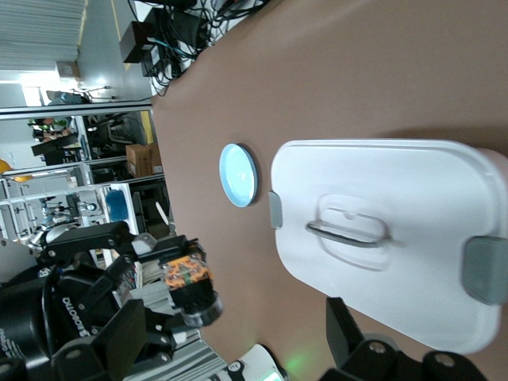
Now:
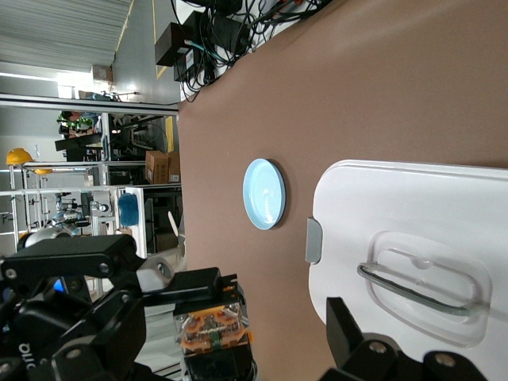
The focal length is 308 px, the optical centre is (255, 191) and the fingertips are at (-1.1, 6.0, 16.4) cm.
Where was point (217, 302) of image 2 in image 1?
[184, 254]
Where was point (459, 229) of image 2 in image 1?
[370, 186]
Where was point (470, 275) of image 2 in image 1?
[380, 218]
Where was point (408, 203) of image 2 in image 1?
[336, 171]
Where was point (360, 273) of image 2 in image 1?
[308, 229]
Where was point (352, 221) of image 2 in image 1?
[300, 190]
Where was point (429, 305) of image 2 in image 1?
[354, 244]
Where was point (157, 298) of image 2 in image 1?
[147, 257]
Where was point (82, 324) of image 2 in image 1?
[102, 279]
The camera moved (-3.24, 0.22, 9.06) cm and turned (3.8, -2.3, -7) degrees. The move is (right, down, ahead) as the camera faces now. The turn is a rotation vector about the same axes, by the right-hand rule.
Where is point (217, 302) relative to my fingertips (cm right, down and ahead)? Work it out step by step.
In image 1: (184, 254)
Lens distortion: small
Corrected for the turn = (184, 254) rotated by (-3.8, 2.3, 7) degrees = (188, 266)
Shift in y = 266 - 302 = -36 px
Pixels from centre = 266 - 191 = 75 px
Depth = (focal length * move down - pixels from centre * move ahead) / shift = (308 * 0.22 - 75 * 9.06) / (-36) = (67.76 - 679.5) / (-36) = -611.74 / (-36) = 17.0 cm
Right of the camera = (x - centre x) * depth / focal length = (217 - 255) * 17.0 / 308 = -2.1 cm
Down from the camera = (y - centre y) * depth / focal length = (302 - 191) * 17.0 / 308 = 6.1 cm
Offset = (right, down, depth) - fingertips = (-2.1, 6.1, 17.0) - (-1.1, 6.0, 16.4) = (-1.0, 0.1, 0.6) cm
Between the fingers? maybe
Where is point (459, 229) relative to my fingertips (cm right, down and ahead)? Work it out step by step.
In image 1: (370, 186)
Lens distortion: small
Corrected for the turn = (370, 186) rotated by (-3.8, 2.3, 7) degrees = (383, 222)
Shift in x = 383 - 459 = -76 px
Pixels from centre = 383 - 255 = 128 px
Depth = (focal length * move right - pixels from centre * move ahead) / shift = (308 * (-3.24) - 128 * 9.06) / (-76) = (-997.92 - 1159.68) / (-76) = -2157.6 / (-76) = 28.4 cm
Right of the camera: about 19.0 cm
Down from the camera: about 3.6 cm
Offset = (right, down, depth) - fingertips = (19.0, 3.6, 28.4) - (-1.1, 6.0, 16.4) = (20.1, -2.4, 12.0) cm
Between the fingers? no
